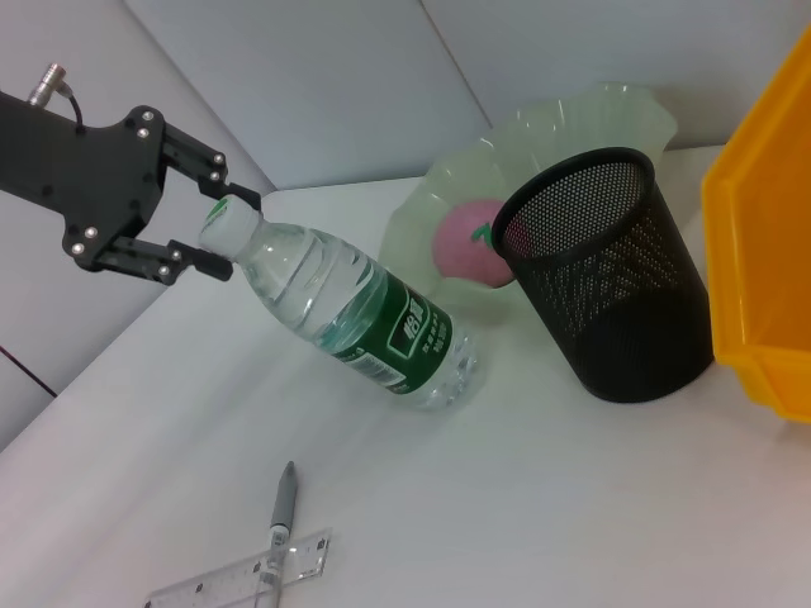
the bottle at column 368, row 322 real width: 59 mm
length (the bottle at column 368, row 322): 184 mm
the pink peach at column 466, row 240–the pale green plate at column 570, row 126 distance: 134 mm
